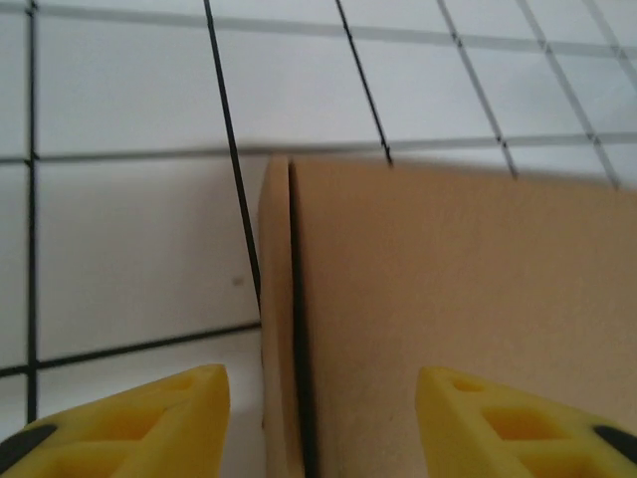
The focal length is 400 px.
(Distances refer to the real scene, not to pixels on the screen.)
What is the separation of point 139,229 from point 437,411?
0.548 ft

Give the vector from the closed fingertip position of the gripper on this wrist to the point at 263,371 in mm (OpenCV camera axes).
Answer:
(-27, 28, 94)

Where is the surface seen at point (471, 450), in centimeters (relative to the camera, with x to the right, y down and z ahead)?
(2.5, 3.4, 6.4)

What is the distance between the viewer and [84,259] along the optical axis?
18.4cm

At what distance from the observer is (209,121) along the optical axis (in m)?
0.23

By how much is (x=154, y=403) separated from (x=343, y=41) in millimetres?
282

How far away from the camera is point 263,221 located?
20.5 cm

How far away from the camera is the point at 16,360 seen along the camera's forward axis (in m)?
0.16

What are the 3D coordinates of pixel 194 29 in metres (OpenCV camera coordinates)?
(-0.079, -0.136, 0.252)

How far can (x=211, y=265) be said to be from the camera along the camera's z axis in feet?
0.66

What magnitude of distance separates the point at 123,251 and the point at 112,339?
42 millimetres

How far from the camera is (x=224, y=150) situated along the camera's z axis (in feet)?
0.74

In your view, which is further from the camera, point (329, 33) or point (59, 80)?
point (329, 33)

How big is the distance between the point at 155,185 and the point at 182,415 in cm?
16.3

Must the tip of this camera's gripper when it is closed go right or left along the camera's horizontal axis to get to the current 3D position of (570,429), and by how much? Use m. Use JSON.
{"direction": "right", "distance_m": 0.040}

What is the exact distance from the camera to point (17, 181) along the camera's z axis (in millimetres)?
188

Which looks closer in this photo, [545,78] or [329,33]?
[329,33]

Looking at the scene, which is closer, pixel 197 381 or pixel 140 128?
pixel 197 381

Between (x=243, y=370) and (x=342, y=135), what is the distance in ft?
0.51

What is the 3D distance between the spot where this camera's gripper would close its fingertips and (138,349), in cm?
11.7

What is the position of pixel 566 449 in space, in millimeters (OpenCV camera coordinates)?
(38, 31, 59)

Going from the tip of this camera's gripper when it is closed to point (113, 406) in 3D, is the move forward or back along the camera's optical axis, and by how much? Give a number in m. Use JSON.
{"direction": "back", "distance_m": 0.023}

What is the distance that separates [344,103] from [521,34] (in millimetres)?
212

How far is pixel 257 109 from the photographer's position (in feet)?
0.80

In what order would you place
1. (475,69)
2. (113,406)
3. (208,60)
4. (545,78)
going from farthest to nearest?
(545,78), (475,69), (208,60), (113,406)

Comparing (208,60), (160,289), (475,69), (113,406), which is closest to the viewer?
(113,406)

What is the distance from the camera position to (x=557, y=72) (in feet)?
1.14
